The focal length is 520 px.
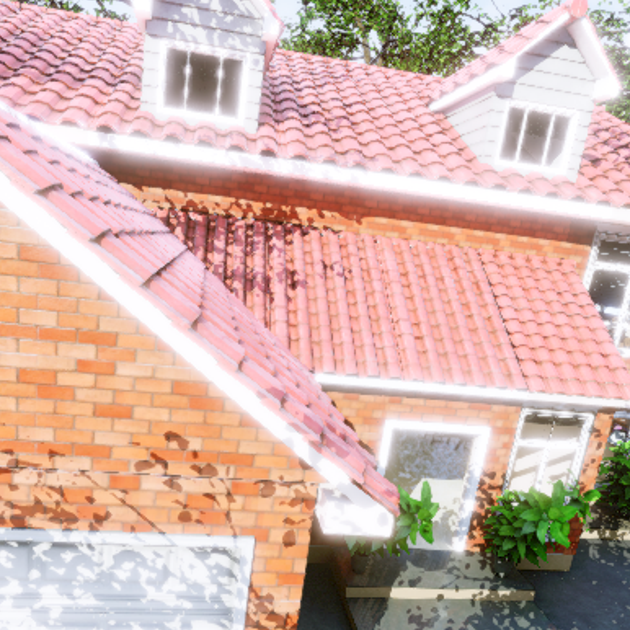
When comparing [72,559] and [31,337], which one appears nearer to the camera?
[31,337]

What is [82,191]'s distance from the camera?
12.2 ft

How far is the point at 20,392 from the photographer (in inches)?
129

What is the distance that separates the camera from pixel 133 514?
3.56 metres

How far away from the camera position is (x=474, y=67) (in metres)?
10.9

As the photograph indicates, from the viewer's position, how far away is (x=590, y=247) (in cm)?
1069

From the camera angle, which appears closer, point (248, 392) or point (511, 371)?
point (248, 392)

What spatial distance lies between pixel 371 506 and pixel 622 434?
34.9 feet

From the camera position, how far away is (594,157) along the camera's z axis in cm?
1163

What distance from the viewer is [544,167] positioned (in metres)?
10.3

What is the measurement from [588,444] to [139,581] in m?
7.78

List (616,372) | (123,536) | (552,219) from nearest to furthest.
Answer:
(123,536)
(616,372)
(552,219)

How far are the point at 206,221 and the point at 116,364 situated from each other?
19.6 ft

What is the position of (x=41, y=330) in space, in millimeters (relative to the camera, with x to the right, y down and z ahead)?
(-1776, 107, 3258)

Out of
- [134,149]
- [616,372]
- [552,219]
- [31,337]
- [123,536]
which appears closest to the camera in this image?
[31,337]

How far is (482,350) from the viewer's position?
8.51 meters

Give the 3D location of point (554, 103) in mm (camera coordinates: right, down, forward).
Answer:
(4218, -3711, 10073)

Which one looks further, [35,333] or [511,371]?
[511,371]

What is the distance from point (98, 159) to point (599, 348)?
8.97 m

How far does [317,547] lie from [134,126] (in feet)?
23.8

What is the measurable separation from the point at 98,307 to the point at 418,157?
25.5ft

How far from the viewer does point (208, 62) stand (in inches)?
356

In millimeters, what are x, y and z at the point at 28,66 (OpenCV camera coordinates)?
(-5021, -4301, 9168)
